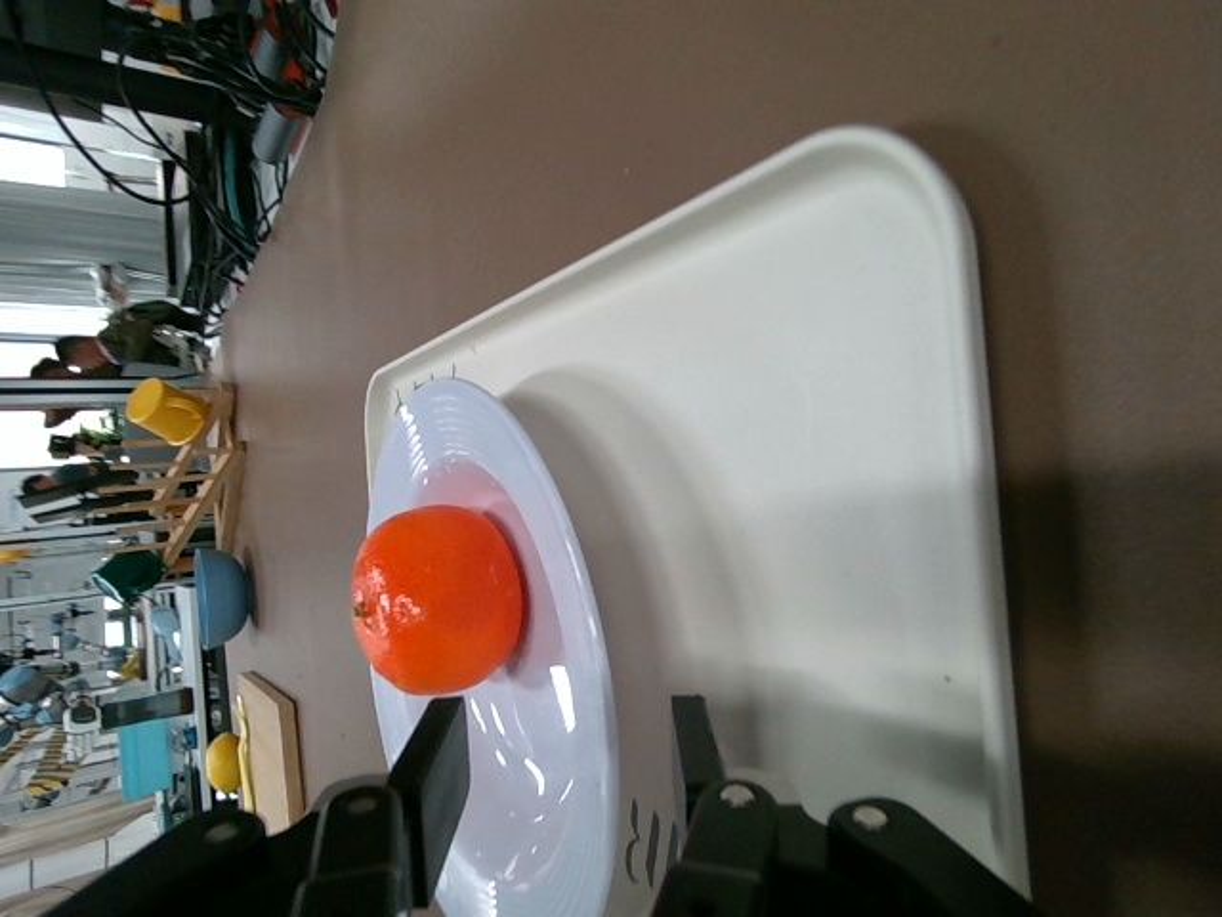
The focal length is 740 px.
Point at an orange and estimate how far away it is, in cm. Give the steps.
Pixel: (440, 597)
Edges: (354, 611), (526, 589)
Size in the image = √((526 − 354)² + (611 − 589)²) = 173 px
Actual size ≈ 6.5 cm
Distance from the camera = focal length × actual size / size in the image = 740 × 6.5 / 173 = 27.8 cm
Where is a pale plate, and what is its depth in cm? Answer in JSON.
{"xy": [568, 631], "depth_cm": 22.5}
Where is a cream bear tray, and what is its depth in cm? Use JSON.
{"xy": [802, 383], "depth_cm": 17.9}
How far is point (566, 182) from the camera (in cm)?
27.2
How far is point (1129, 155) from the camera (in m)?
0.12
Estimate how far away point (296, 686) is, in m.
0.74
